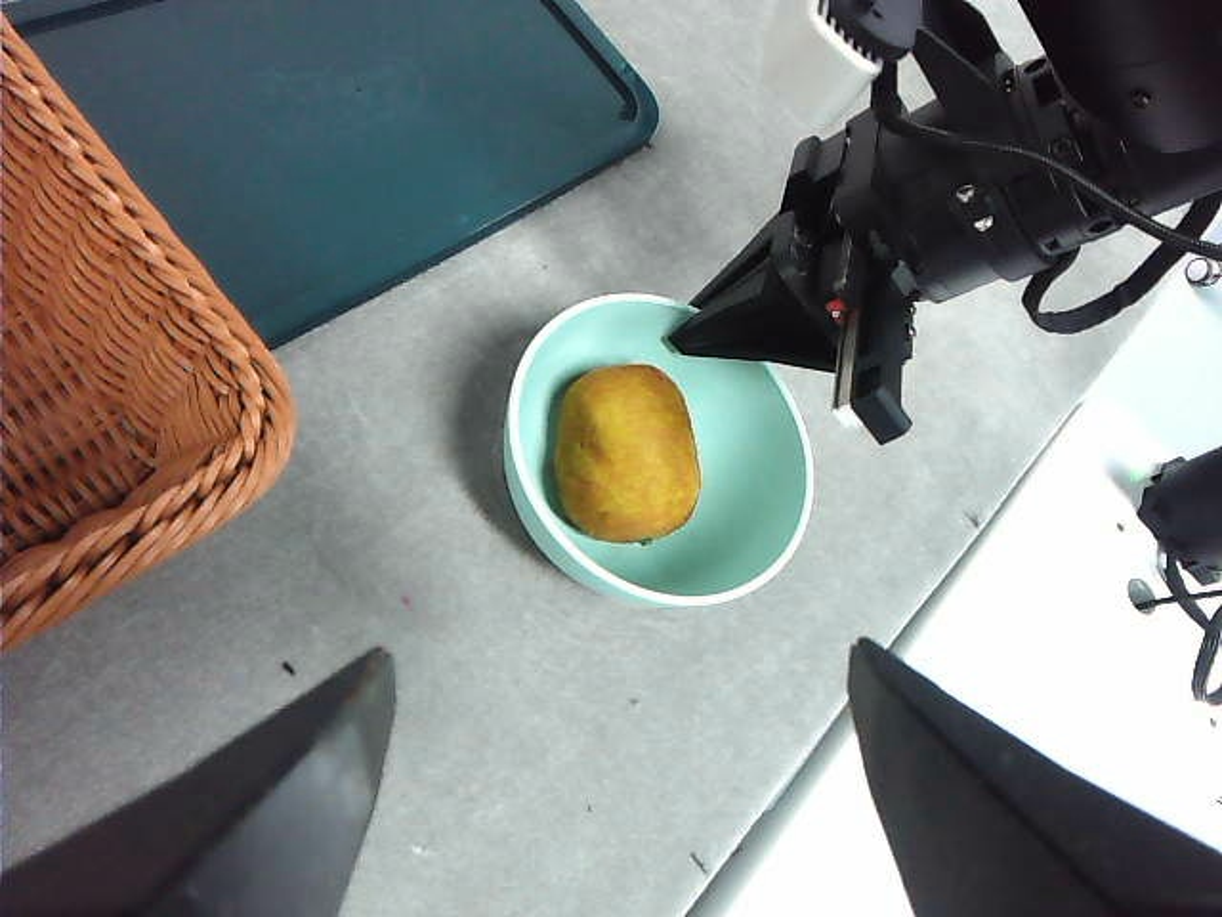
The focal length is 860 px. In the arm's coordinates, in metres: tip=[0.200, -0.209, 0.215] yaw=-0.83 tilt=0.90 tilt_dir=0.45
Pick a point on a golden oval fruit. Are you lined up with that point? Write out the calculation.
Golden oval fruit: at (625, 453)
Where the gripper would land, going straight down: (424, 814)
Offset right in the picture ≈ 0.051 m
Offset up in the picture ≈ 0.117 m
Picture right, in the arm's axes = (cos(yaw), sin(yaw)) = (cos(-0.83), sin(-0.83)) = (0.675, -0.738)
Picture up, in the arm's axes = (-sin(yaw), cos(yaw)) = (0.738, 0.675)
Move = offset right × picture right + offset up × picture up = 0.051 × (0.675, -0.738) + 0.117 × (0.738, 0.675) = (0.121, 0.041) m
Target = tip + move = (0.200, -0.209) + (0.121, 0.041) = (0.321, -0.168) m
Length of the move = √(0.121² + 0.041²) = 0.128 m
Lined up (within 0.02 m)? 0.128 ≥ 0.02, so no
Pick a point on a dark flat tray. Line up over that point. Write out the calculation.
Dark flat tray: at (346, 134)
Where the gripper would land, going straight down: (424, 814)
Offset right in the picture ≈ -0.063 m
Offset up in the picture ≈ 0.260 m
Picture right, in the arm's axes = (cos(yaw), sin(yaw)) = (cos(-0.83), sin(-0.83)) = (0.675, -0.738)
Picture up, in the arm's axes = (-sin(yaw), cos(yaw)) = (0.738, 0.675)
Move = offset right × picture right + offset up × picture up = -0.063 × (0.675, -0.738) + 0.260 × (0.738, 0.675) = (0.149, 0.222) m
Target = tip + move = (0.200, -0.209) + (0.149, 0.222) = (0.349, 0.013) m
Length of the move = √(0.149² + 0.222²) = 0.267 m
Lined up before the move (within 0.02 m)? 0.267 ≥ 0.02, so no
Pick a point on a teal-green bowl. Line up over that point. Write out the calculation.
Teal-green bowl: at (755, 497)
Where the gripper would land, going straight down: (424, 814)
Offset right in the picture ≈ 0.113 m
Offset up in the picture ≈ 0.118 m
Picture right, in the arm's axes = (cos(yaw), sin(yaw)) = (cos(-0.83), sin(-0.83)) = (0.675, -0.738)
Picture up, in the arm's axes = (-sin(yaw), cos(yaw)) = (0.738, 0.675)
Move = offset right × picture right + offset up × picture up = 0.113 × (0.675, -0.738) + 0.118 × (0.738, 0.675) = (0.163, -0.004) m
Target = tip + move = (0.200, -0.209) + (0.163, -0.004) = (0.363, -0.213) m
Length of the move = √(0.163² + (-0.004)²) = 0.163 m
Lined up before the move (within 0.02 m)? 0.163 ≥ 0.02, so no
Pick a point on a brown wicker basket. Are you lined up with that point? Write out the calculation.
Brown wicker basket: at (96, 344)
Where the gripper would land, going straight down: (424, 814)
Offset right in the picture ≈ -0.123 m
Offset up in the picture ≈ 0.131 m
Picture right, in the arm's axes = (cos(yaw), sin(yaw)) = (cos(-0.83), sin(-0.83)) = (0.675, -0.738)
Picture up, in the arm's axes = (-sin(yaw), cos(yaw)) = (0.738, 0.675)
Move = offset right × picture right + offset up × picture up = -0.123 × (0.675, -0.738) + 0.131 × (0.738, 0.675) = (0.014, 0.179) m
Target = tip + move = (0.200, -0.209) + (0.014, 0.179) = (0.214, -0.030) m
Length of the move = √(0.014² + 0.179²) = 0.180 m
Lined up (within 0.02 m)? 0.180 ≥ 0.02, so no
